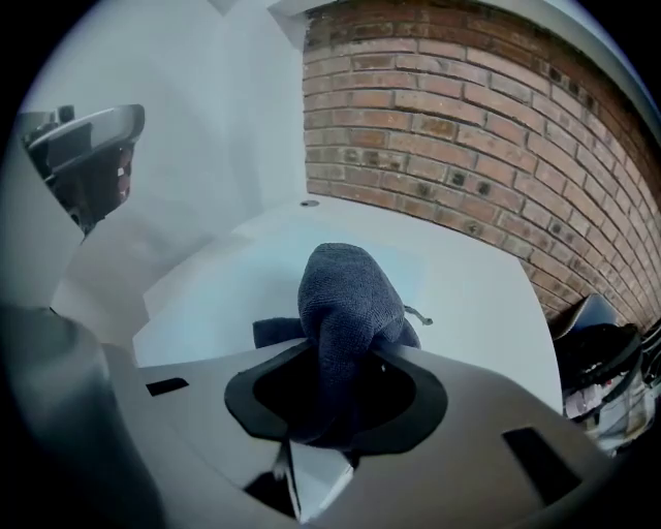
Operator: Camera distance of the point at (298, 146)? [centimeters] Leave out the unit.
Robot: 48.5
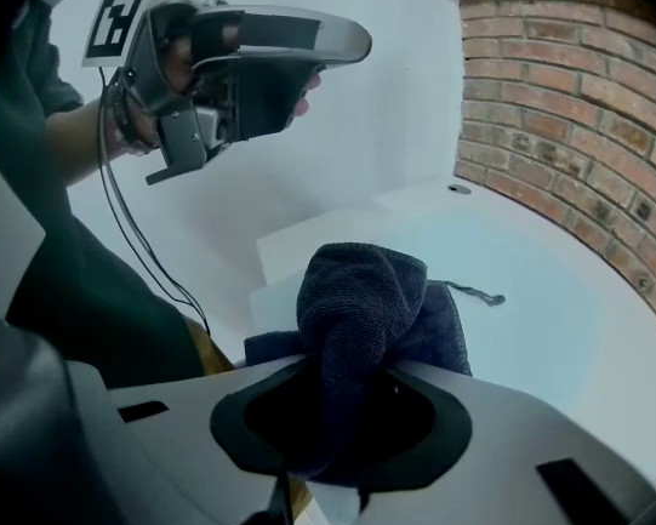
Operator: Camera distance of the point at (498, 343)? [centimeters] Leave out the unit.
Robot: 15.2
